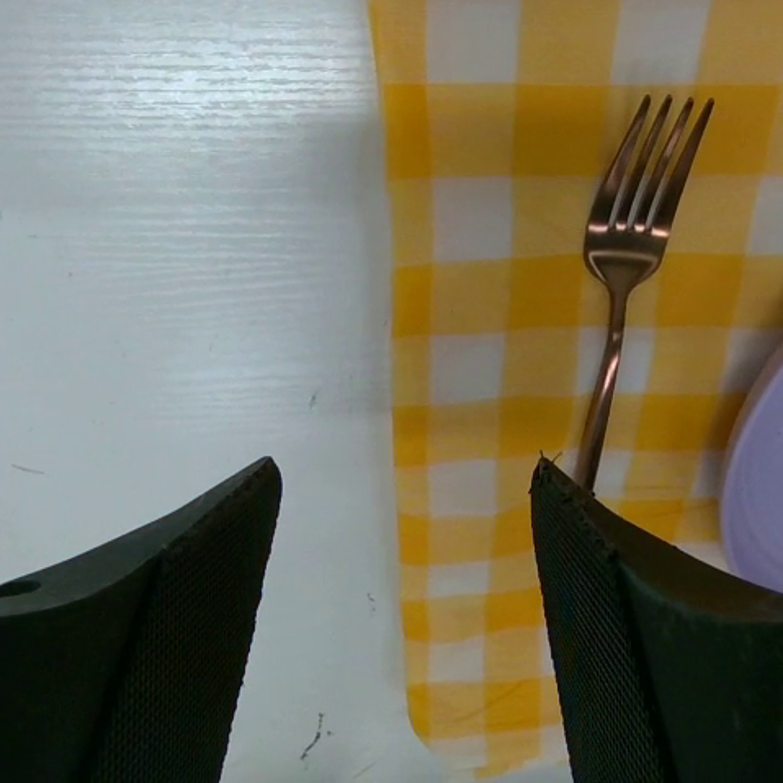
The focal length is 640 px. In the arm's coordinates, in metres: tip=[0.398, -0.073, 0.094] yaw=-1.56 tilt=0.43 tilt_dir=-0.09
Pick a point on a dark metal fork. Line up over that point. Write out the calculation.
Dark metal fork: at (635, 203)
Going straight down, the gripper lands at: (399, 348)
Gap right in the image ≈ 0.074 m
Gap up in the image ≈ 0.047 m
Image right, in the arm's axes = (cos(yaw), sin(yaw)) = (cos(-1.56), sin(-1.56)) = (0.011, -1.000)
Image up, in the arm's axes = (-sin(yaw), cos(yaw)) = (1.000, 0.011)
Move = gap right * image right + gap up * image up = 0.074 * (0.011, -1.000) + 0.047 * (1.000, 0.011) = (0.048, -0.073) m
New position = tip + move = (0.398, -0.073) + (0.048, -0.073) = (0.446, -0.146) m
Distance to move = sqrt(0.048^2 + (-0.073)^2) = 0.087 m
Lined up before the move (within 0.02 m)? 0.087 >= 0.02, so no
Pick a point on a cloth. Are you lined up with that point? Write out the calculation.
Cloth: at (512, 95)
Going straight down, the gripper lands at: (399, 348)
Gap right in the image ≈ 0.033 m
Gap up in the image ≈ 0.078 m
Image right, in the arm's axes = (cos(yaw), sin(yaw)) = (cos(-1.56), sin(-1.56)) = (0.011, -1.000)
Image up, in the arm's axes = (-sin(yaw), cos(yaw)) = (1.000, 0.011)
Move = gap right * image right + gap up * image up = 0.033 * (0.011, -1.000) + 0.078 * (1.000, 0.011) = (0.078, -0.032) m
New position = tip + move = (0.398, -0.073) + (0.078, -0.032) = (0.476, -0.105) m
Distance to move = sqrt(0.078^2 + (-0.032)^2) = 0.084 m
Lined up (within 0.02 m)? 0.084 >= 0.02, so no
